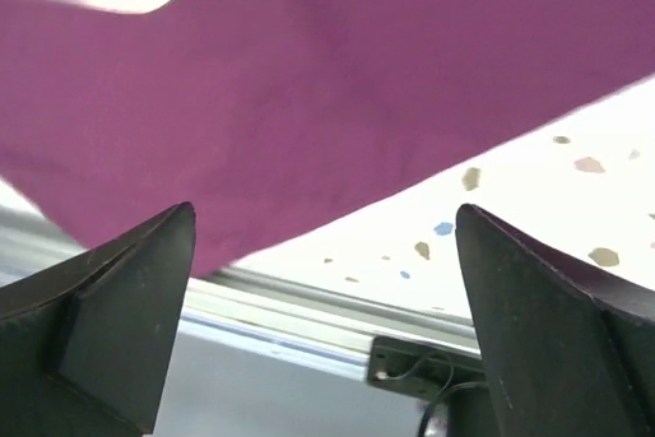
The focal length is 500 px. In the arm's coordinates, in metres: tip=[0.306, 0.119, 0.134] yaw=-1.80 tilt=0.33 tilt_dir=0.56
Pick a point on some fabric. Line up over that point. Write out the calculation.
Fabric: at (404, 3)
Where the gripper would land: (388, 42)
Gap right in the picture ≈ 0.006 m
Gap up in the picture ≈ 0.021 m
Picture right, in the arm's axes = (cos(yaw), sin(yaw)) = (cos(-1.80), sin(-1.80)) = (-0.227, -0.974)
Picture up, in the arm's axes = (-sin(yaw), cos(yaw)) = (0.974, -0.227)
Move = gap right * picture right + gap up * picture up = 0.006 * (-0.227, -0.974) + 0.021 * (0.974, -0.227) = (0.019, -0.011) m
Target = tip + move = (0.306, 0.119) + (0.019, -0.011) = (0.325, 0.108) m
Distance to move = sqrt(0.019^2 + (-0.011)^2) = 0.022 m
Already lined up (within 0.02 m)? 0.022 >= 0.02, so no
